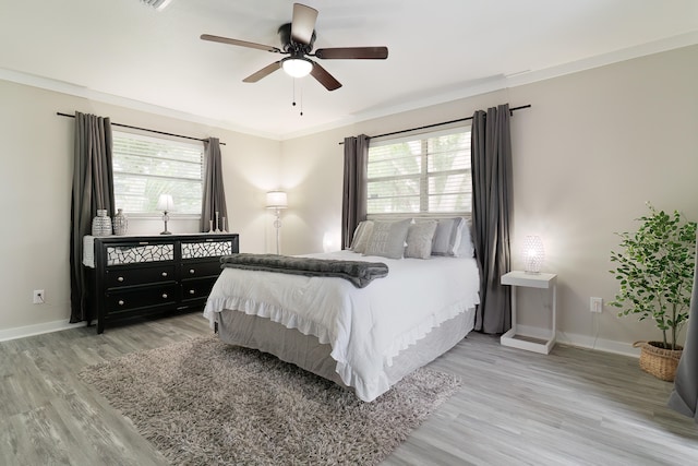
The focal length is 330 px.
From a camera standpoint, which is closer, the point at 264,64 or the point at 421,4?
the point at 421,4

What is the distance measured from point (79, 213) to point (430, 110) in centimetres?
414

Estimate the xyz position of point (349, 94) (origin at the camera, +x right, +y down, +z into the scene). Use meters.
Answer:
(0.01, -1.63, 3.92)

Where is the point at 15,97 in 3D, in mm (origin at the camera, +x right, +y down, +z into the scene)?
(-3335, -1354, 3342)

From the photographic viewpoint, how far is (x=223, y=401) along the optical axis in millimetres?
2096

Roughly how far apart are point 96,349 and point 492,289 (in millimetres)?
3793

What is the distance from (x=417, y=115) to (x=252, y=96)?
6.60 ft

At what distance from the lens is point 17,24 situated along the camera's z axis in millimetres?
2520

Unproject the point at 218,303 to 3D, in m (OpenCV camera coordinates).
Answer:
(-1.13, 0.62, 2.90)

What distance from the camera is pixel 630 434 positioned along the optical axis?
178 cm

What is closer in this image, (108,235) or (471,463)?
(471,463)

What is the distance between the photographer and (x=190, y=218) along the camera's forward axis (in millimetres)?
4648

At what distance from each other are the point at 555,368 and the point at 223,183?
450 cm

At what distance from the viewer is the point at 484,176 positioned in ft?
11.6

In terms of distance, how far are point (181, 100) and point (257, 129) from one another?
140 centimetres

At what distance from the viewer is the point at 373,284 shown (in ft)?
7.10

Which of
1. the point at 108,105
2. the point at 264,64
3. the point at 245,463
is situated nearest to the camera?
the point at 245,463

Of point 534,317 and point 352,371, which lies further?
point 534,317

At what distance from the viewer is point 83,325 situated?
3705 millimetres

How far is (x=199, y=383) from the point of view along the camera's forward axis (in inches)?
91.5

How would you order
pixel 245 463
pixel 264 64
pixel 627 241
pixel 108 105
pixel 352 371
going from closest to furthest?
pixel 245 463 → pixel 352 371 → pixel 627 241 → pixel 264 64 → pixel 108 105

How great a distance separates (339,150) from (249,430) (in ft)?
12.9

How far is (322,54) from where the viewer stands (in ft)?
7.98
